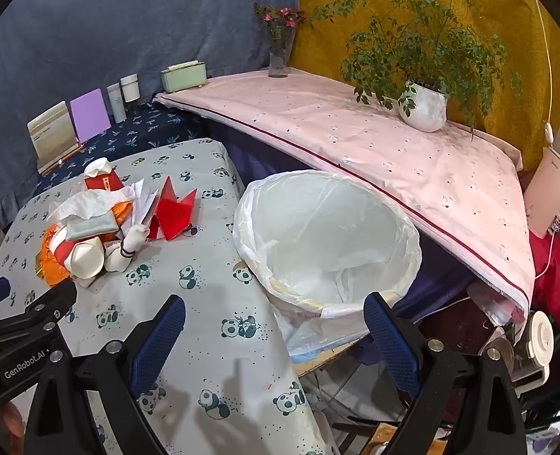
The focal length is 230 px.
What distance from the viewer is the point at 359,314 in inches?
9.47

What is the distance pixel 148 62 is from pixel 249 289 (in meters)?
1.117

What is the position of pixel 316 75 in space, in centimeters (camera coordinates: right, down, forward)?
(19.5, -80.5, 104.8)

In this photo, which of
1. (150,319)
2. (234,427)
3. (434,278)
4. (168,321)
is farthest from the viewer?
(434,278)

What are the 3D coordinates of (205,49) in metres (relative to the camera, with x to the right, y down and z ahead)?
(-0.361, -0.877, 0.873)

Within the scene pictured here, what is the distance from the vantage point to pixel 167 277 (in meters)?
0.259

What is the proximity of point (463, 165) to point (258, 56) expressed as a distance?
1.158 meters

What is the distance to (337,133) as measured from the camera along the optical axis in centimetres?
48.5

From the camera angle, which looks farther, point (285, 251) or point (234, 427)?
point (285, 251)

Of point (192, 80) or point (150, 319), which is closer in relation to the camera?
point (150, 319)

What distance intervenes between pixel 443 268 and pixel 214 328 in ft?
1.738

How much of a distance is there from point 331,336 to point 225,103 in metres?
0.626

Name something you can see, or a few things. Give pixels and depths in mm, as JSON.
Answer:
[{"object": "pink-sheeted shelf", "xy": [349, 137], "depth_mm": 477}]

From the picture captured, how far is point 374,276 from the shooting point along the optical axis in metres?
0.379

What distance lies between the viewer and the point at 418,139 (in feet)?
1.691

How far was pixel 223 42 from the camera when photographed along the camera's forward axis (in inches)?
35.05

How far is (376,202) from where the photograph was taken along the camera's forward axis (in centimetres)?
36.3

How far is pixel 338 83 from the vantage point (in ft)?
3.115
